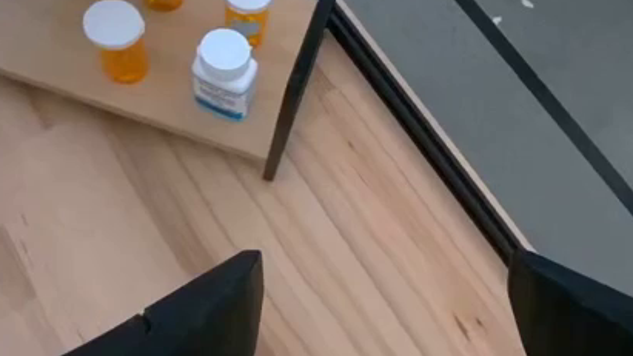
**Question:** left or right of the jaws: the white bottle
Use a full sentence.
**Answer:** Relative to the end effector, the white bottle falls on the left.

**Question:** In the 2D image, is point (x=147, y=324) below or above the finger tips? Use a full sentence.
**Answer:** In the 2D image, point (x=147, y=324) is below the finger tips.

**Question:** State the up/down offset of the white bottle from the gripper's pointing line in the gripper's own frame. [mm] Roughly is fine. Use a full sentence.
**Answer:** In the gripper's frame, the white bottle's up/down displacement from the approach line is 2 millimeters up.

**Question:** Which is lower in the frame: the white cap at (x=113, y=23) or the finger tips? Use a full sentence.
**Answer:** The finger tips are lower in the frame.

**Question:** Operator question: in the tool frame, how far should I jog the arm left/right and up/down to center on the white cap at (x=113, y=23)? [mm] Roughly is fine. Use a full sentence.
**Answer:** To line the gripper up with the white cap at (x=113, y=23) in its own frame, it should move 197 millimeters left and 34 millimeters up.

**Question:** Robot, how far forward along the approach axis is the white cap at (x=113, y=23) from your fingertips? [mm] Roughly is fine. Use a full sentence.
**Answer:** The axial distance from the jaws to the white cap at (x=113, y=23) is 325 millimeters.

